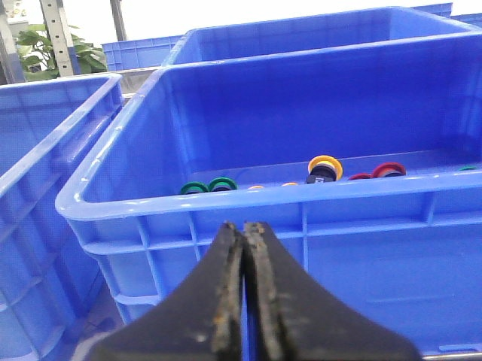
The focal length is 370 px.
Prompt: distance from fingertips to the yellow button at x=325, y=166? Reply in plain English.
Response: Around 0.306 m to the yellow button at x=325, y=166.

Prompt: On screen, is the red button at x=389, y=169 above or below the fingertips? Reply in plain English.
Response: The red button at x=389, y=169 appears above the fingertips in the image.

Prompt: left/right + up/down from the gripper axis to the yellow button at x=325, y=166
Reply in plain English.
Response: Move the gripper 0.096 m right and 0.072 m down.

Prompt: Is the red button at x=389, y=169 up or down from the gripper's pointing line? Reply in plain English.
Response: In gripper coordinates, pointing straight at the red button at x=389, y=169 requires the gripper to move down.

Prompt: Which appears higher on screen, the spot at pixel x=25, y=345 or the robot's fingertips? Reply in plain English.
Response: The robot's fingertips are higher in the shot.

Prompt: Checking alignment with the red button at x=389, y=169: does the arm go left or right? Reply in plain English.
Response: Right.

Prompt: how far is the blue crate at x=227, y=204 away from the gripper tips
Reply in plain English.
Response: Close to 0.082 m.

